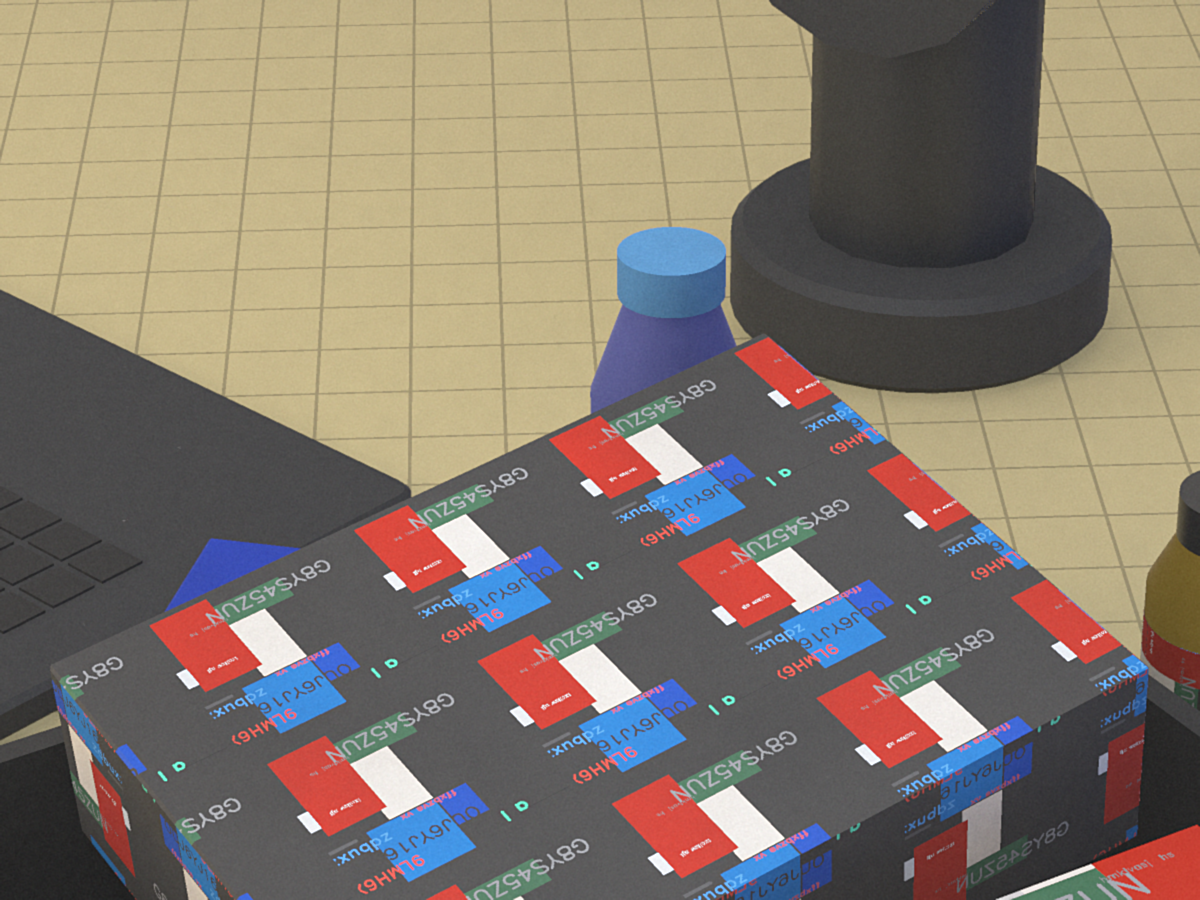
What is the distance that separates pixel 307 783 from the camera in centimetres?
85.5

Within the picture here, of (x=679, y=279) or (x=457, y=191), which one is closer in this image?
(x=679, y=279)

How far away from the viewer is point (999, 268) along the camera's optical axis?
1.241 meters

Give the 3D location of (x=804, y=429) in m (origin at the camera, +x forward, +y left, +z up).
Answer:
(0.941, -0.052, 0.005)

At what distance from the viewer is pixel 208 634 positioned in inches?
35.20

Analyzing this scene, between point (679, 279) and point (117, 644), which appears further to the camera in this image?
point (679, 279)

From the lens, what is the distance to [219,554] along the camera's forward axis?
1.058m

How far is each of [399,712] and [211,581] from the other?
0.614ft

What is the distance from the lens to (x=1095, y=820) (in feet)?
2.931

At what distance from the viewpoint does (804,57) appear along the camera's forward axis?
1483mm

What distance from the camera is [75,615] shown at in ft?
3.607

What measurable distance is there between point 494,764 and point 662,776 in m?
0.039

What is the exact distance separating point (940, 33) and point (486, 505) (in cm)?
32.0

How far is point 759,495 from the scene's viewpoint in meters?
0.923

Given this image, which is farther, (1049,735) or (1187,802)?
(1187,802)

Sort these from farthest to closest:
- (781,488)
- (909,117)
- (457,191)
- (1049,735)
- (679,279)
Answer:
(457,191) > (909,117) > (679,279) > (781,488) > (1049,735)

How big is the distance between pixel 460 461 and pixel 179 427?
0.300 feet

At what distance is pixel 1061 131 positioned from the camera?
1419 millimetres

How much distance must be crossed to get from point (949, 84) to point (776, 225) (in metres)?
0.092

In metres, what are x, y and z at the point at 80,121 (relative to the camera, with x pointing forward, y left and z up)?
(1.436, 0.201, 0.127)

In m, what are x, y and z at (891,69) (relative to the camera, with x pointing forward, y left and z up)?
(1.209, -0.095, 0.124)

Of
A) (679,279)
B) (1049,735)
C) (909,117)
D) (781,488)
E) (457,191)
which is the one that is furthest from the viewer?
(457,191)

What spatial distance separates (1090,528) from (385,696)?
1.158 ft
